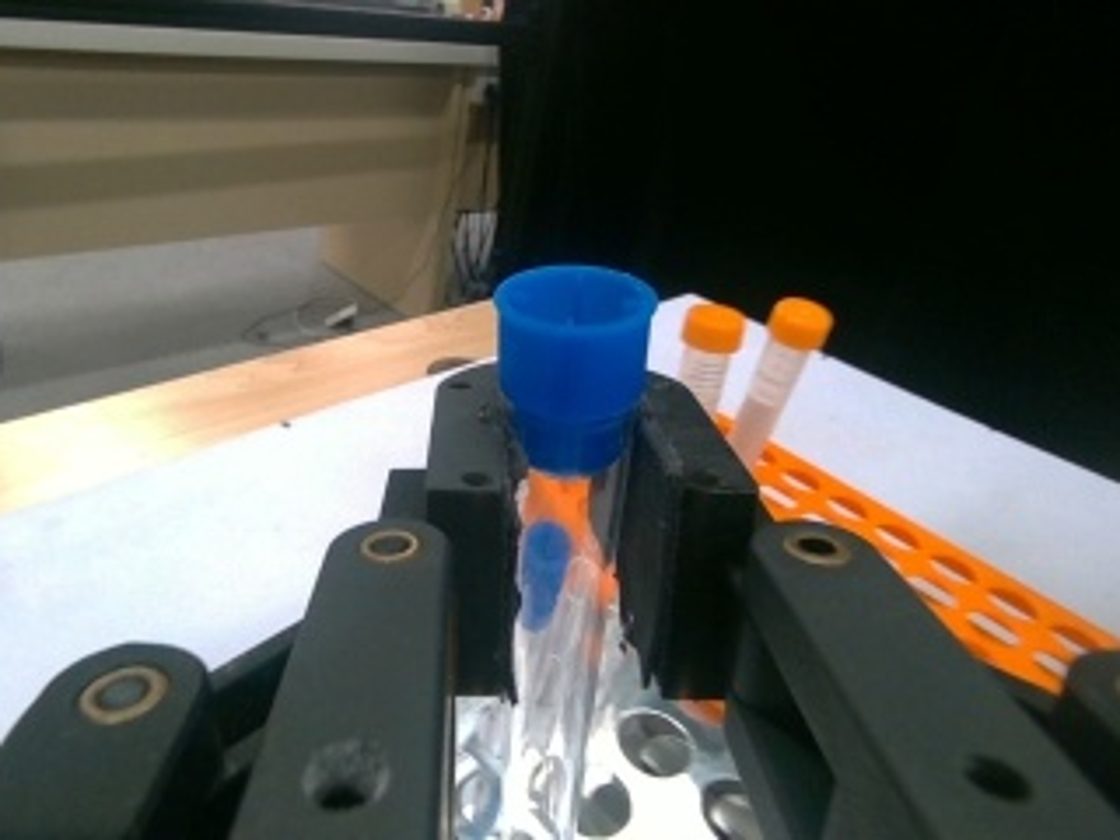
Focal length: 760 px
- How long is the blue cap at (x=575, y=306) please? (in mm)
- The estimated length of the blue cap at (x=575, y=306) is 26 mm.
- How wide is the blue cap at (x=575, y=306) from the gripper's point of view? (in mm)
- The estimated width of the blue cap at (x=575, y=306) is 17 mm.
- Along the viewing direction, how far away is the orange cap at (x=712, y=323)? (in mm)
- The z-distance from the camera to the orange cap at (x=712, y=323) is 268 mm.
